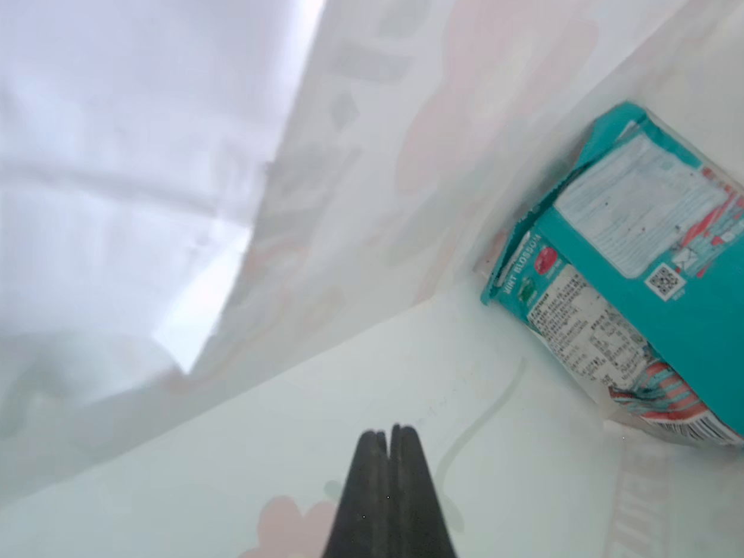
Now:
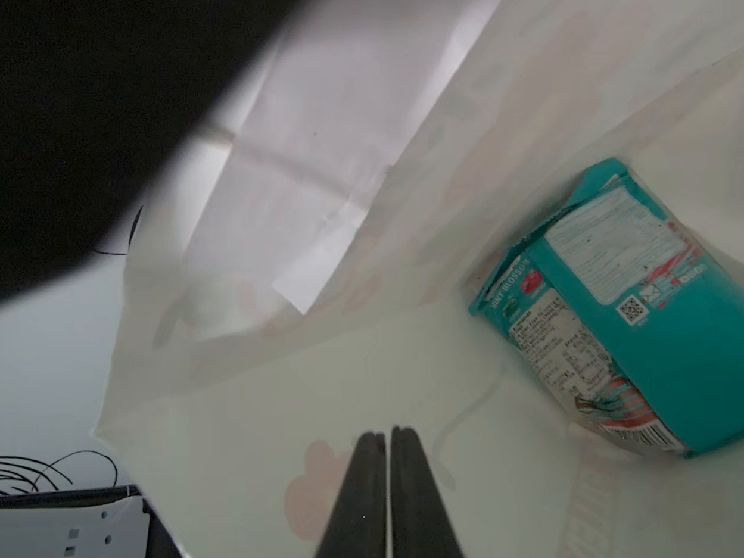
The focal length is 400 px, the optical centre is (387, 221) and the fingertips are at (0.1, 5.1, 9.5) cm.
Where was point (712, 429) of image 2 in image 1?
out of view
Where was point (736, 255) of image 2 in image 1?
out of view
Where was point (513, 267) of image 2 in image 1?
[523, 244]
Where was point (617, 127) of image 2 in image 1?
[625, 62]
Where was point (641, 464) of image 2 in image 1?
[696, 459]
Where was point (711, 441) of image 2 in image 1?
out of view
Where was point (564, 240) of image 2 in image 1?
[578, 207]
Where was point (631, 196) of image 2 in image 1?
[654, 144]
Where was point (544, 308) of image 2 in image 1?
[562, 288]
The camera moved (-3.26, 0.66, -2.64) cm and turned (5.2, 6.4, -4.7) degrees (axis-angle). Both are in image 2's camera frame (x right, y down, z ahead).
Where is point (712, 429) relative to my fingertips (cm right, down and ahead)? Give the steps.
In image 1: out of view, so can't triangulate
Depth ≈ 18.7 cm
Right of the camera ≈ 15.3 cm
Down from the camera ≈ 9.1 cm
From the fingertips = (right, down, depth) − fingertips = (15.3, 9.1, 18.7) − (0.1, 5.1, 9.5) = (15.2, 4.0, 9.2) cm
Between the fingers? no
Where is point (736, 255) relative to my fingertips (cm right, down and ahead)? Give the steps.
In image 1: out of view, so can't triangulate
Depth ≈ 23.1 cm
Right of the camera ≈ 20.2 cm
Down from the camera ≈ 1.8 cm
From the fingertips = (right, down, depth) − fingertips = (20.2, 1.8, 23.1) − (0.1, 5.1, 9.5) = (20.1, -3.3, 13.6) cm
Between the fingers? no
